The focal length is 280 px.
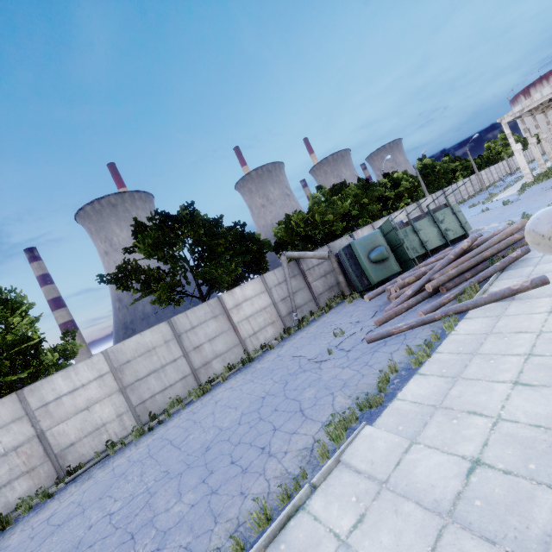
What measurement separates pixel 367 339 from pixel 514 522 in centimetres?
646

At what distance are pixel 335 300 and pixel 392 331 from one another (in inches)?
323

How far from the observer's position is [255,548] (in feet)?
13.7

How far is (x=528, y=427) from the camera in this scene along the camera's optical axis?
425 centimetres

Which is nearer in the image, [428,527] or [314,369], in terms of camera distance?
[428,527]

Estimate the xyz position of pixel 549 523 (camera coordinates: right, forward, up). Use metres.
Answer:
(3.05, 3.08, -2.76)

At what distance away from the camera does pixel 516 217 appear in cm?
1859

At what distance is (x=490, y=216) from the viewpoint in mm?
23344

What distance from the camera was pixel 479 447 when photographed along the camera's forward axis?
4.29 metres

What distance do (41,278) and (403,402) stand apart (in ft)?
331

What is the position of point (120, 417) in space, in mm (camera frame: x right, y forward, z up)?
(-6601, 11703, -5980)

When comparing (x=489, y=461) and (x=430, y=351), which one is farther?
(x=430, y=351)

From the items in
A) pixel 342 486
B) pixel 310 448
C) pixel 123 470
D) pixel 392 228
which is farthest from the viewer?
pixel 392 228

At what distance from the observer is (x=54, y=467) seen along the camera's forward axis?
33.9 feet

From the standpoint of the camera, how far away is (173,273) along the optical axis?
19.4m

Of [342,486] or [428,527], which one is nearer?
[428,527]

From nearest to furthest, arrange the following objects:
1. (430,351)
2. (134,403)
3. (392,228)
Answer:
(430,351) → (134,403) → (392,228)

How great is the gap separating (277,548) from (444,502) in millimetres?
2543

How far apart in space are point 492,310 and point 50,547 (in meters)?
13.2

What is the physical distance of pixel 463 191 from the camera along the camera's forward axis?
52.5 m

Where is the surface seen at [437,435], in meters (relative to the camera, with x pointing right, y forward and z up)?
(2.84, 4.84, -2.79)

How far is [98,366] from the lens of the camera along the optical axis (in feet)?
38.3

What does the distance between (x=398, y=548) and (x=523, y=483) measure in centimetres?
182
